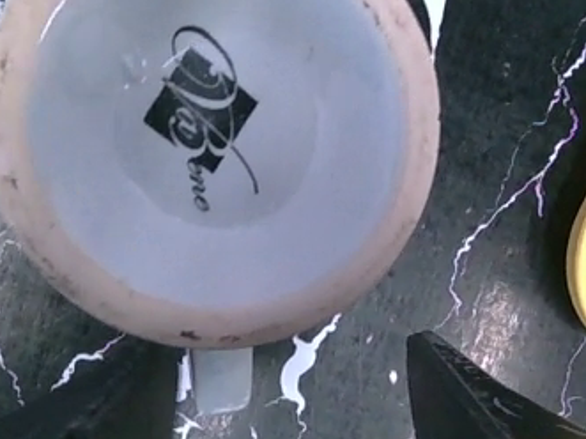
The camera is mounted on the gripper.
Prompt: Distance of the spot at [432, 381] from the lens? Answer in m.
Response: 0.116 m

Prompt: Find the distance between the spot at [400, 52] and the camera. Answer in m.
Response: 0.104 m

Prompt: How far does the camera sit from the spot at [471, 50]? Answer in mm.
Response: 205 mm

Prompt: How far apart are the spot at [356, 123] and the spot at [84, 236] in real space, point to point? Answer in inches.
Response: 1.7 in

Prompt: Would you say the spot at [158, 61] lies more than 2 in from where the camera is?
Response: Yep

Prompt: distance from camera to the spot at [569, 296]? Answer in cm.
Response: 22.2 cm

